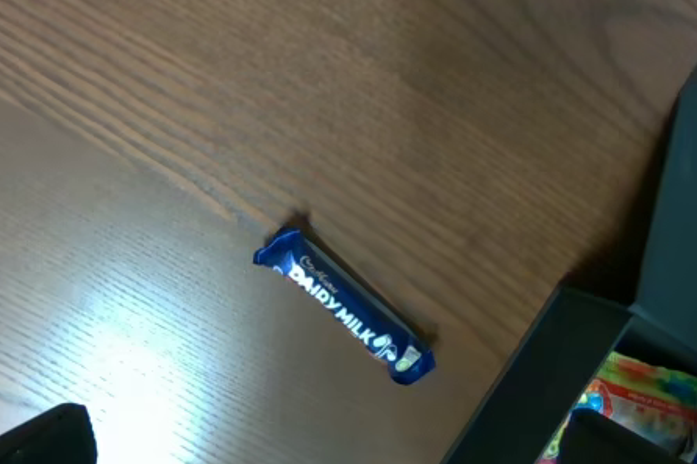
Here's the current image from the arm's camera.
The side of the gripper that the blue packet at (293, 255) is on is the left.
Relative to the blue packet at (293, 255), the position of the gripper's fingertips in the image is lower.
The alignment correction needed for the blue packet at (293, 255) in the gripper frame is 19 mm left and 75 mm down.
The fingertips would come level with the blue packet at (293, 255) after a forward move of 228 mm.
